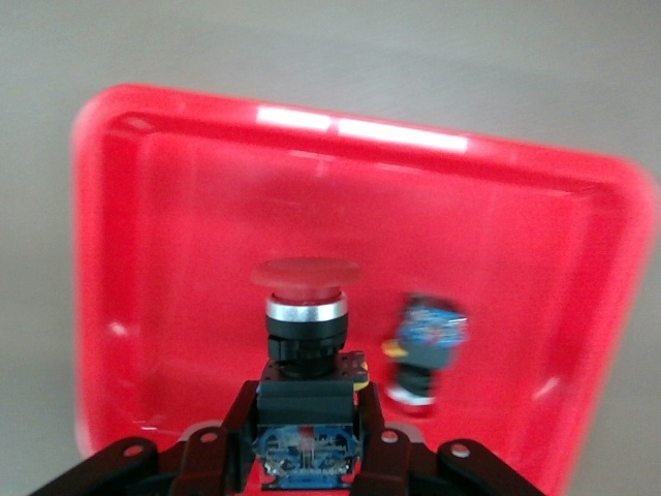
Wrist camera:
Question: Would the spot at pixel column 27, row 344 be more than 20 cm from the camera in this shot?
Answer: Yes.

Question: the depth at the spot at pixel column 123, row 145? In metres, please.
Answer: The spot at pixel column 123, row 145 has a depth from the camera of 0.235 m.

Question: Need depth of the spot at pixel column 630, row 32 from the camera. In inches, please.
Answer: The spot at pixel column 630, row 32 sits 8.9 in from the camera.

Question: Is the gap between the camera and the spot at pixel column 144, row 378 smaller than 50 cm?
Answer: Yes.

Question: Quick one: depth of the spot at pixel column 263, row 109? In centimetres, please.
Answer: The distance between the lens and the spot at pixel column 263, row 109 is 21.4 cm.

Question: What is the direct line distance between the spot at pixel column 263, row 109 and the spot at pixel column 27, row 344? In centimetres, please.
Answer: The distance from the spot at pixel column 263, row 109 to the spot at pixel column 27, row 344 is 24.1 cm.

